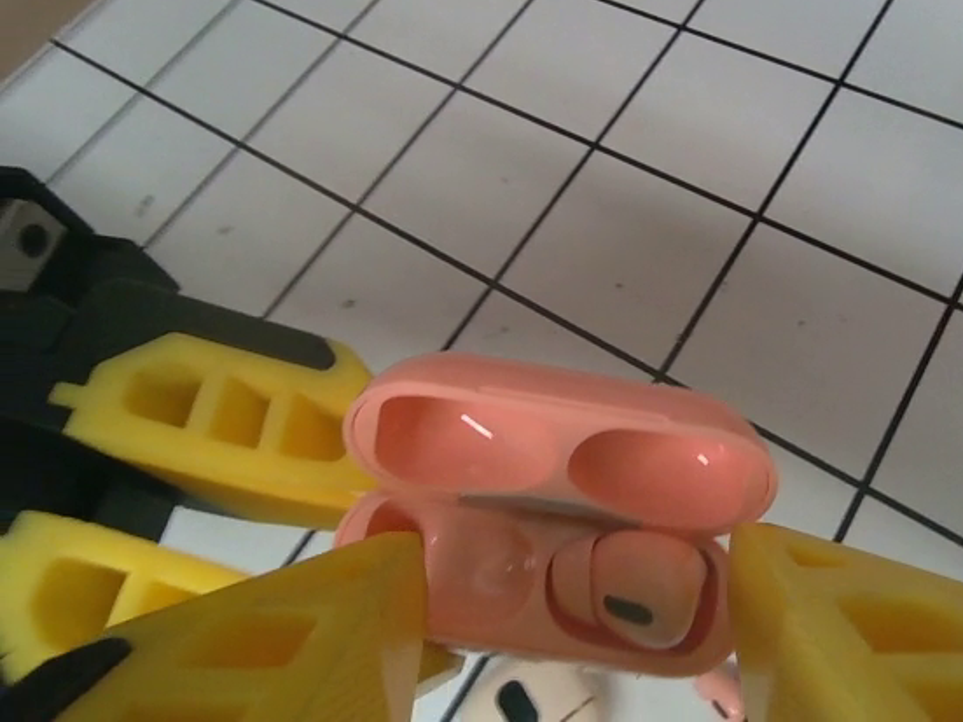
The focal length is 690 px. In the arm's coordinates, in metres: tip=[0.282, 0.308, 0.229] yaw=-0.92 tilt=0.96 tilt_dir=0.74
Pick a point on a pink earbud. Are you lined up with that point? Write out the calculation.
Pink earbud: pixel (631, 581)
Going straight down, the gripper lands at: (579, 570)
Error right in the image ≈ 0.007 m
Error up in the image ≈ -0.002 m
Image right, in the arm's axes = (cos(yaw), sin(yaw)) = (cos(-0.92), sin(-0.92)) = (0.606, -0.796)
Image up, in the arm's axes = (-sin(yaw), cos(yaw)) = (0.796, 0.606)
Move = error right × image right + error up × image up = 0.007 × (0.606, -0.796) + (-0.002) × (0.796, 0.606) = (0.003, -0.007) m
Target = tip + move = (0.282, 0.308) + (0.003, -0.007) = (0.285, 0.301) m
Distance to move = √(0.003² + (-0.007)²) = 0.008 m
Lined up (within 0.02 m)? 0.008 < 0.02, so yes
